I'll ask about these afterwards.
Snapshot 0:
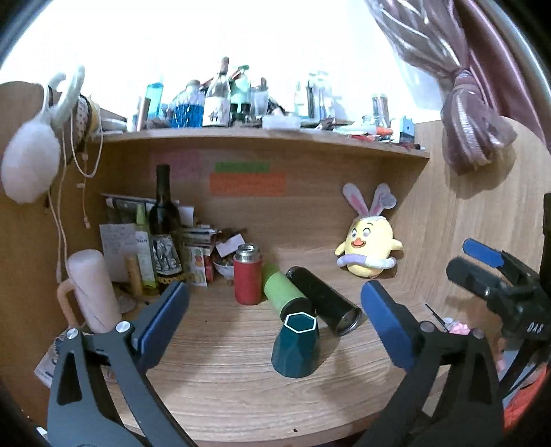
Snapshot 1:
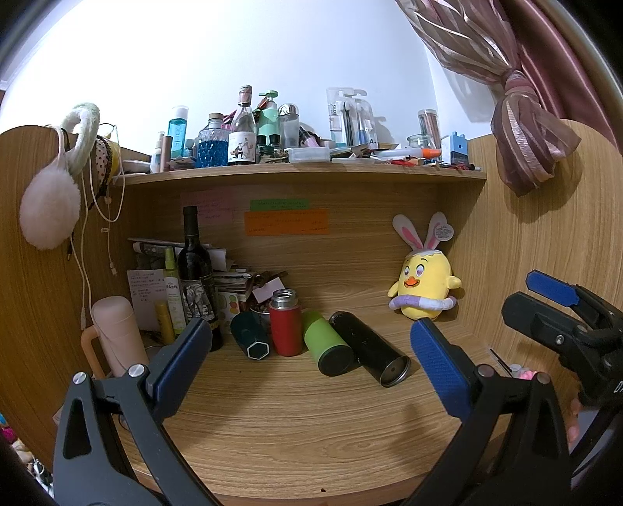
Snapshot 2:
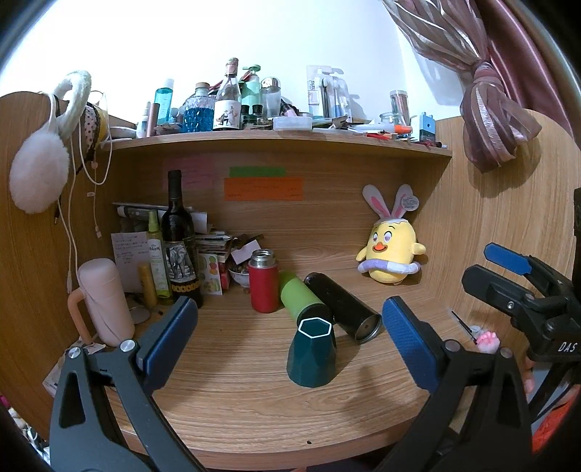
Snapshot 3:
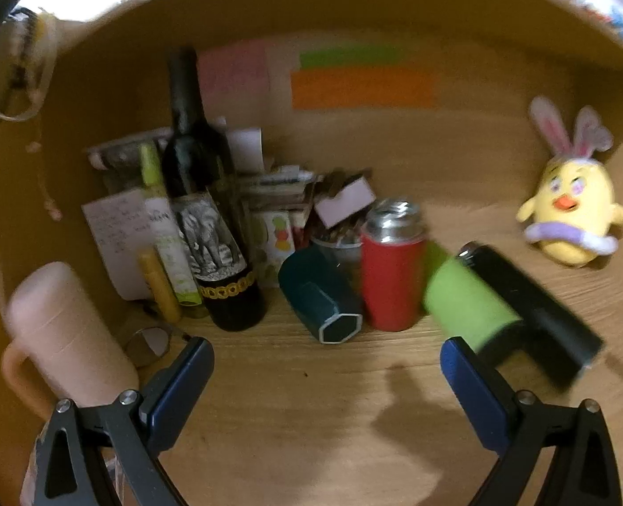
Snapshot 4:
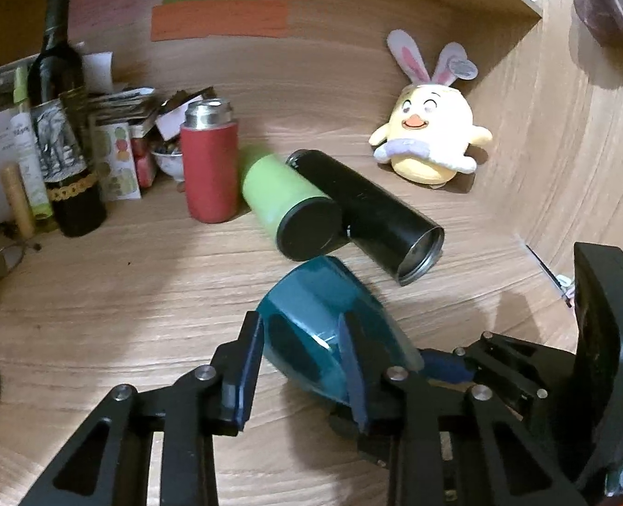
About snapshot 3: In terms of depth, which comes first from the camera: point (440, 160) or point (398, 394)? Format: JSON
{"estimate": "point (398, 394)"}
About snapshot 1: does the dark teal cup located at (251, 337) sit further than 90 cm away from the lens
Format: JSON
{"estimate": false}
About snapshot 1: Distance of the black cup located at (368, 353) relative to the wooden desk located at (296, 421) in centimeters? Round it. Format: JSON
{"estimate_cm": 16}
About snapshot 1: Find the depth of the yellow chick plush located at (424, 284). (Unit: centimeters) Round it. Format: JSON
{"estimate_cm": 51}
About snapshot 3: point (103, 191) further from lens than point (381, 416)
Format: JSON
{"estimate": true}
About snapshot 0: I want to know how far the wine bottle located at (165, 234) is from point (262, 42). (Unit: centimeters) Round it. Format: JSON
{"estimate_cm": 62}
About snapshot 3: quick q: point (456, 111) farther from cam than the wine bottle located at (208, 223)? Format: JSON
{"estimate": true}
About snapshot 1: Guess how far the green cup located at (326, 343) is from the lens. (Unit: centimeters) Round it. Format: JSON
{"estimate_cm": 39}
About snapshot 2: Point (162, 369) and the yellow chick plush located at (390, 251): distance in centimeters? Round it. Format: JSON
{"estimate_cm": 55}
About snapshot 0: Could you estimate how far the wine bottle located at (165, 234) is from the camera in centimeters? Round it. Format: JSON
{"estimate_cm": 38}
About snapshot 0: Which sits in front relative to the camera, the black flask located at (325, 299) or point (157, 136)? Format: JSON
{"estimate": "point (157, 136)"}
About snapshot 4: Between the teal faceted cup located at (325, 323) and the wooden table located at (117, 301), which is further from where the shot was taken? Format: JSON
{"estimate": "wooden table"}
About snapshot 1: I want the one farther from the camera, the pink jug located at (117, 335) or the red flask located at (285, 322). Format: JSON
{"estimate": "red flask"}
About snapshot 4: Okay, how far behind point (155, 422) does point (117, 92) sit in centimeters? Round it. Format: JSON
{"estimate_cm": 19}
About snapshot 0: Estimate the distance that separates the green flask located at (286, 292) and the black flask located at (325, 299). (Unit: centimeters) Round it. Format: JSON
{"estimate_cm": 8}
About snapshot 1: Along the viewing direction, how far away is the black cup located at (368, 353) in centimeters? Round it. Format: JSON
{"estimate_cm": 37}
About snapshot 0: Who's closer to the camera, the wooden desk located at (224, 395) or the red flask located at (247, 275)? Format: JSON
{"estimate": "wooden desk"}
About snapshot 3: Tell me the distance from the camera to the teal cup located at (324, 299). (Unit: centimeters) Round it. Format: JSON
{"estimate_cm": 25}
